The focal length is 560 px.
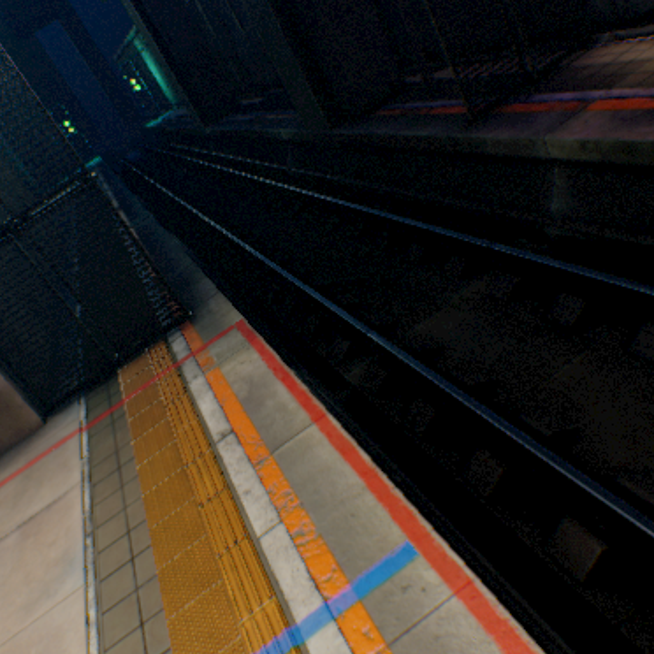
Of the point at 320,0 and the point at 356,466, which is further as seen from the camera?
the point at 320,0

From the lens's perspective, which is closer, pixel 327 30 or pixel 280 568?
pixel 280 568

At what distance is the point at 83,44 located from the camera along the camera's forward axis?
52.6 m

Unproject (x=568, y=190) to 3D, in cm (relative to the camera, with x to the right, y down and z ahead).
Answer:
(305, -181, 777)

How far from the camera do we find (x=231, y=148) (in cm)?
2198

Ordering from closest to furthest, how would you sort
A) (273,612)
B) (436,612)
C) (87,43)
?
(436,612)
(273,612)
(87,43)

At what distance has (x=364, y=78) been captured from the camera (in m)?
12.3

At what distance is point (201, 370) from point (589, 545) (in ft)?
13.9

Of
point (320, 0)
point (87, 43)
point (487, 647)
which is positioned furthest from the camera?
point (87, 43)

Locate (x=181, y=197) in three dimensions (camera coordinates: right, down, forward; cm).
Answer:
(-566, -499, 2063)

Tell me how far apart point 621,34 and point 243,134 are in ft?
43.7

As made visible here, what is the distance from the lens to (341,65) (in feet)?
39.4

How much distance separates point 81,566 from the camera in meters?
4.90

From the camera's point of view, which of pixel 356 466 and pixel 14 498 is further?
pixel 14 498

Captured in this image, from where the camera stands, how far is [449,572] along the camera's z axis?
3.58 metres

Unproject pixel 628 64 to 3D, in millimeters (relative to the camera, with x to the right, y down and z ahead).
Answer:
(4046, -3657, 8213)

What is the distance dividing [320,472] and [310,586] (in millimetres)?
959

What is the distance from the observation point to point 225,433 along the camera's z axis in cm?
558

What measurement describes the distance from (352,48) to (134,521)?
1065 centimetres

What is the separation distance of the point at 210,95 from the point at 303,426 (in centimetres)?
2216

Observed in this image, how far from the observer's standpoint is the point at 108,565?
4.82 meters

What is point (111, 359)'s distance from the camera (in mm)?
7749

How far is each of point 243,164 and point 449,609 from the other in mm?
19547
